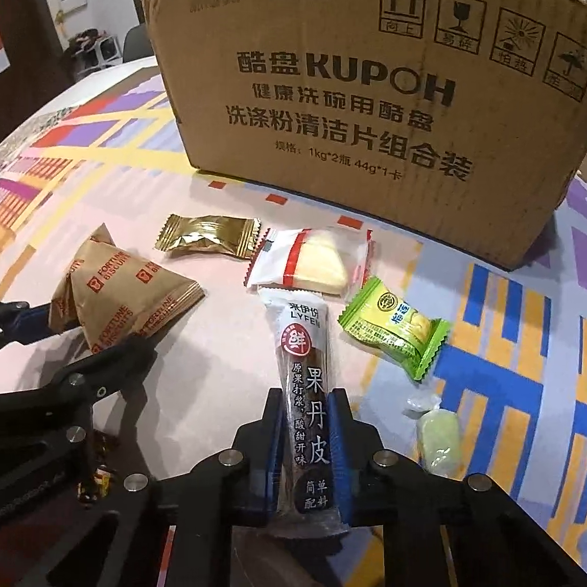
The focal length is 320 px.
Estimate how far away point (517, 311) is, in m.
0.14
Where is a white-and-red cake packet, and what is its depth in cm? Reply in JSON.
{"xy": [310, 263], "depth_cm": 15.1}
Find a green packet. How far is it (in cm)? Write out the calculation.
Pixel: (392, 333)
Edge pixels: (351, 301), (436, 355)
Apparent size = sqrt((436 - 351)**2 + (355 - 301)**2) = 101 px
Real size ~ 4.5 cm
Distance from the camera = focal length * real size / apparent size = 320 * 4.5 / 101 = 14.3 cm
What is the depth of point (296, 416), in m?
0.11
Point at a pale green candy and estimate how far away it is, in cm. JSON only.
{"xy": [439, 436], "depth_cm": 11.0}
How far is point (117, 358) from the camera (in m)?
0.12
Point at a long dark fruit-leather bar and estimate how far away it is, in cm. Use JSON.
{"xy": [306, 401], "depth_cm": 10.9}
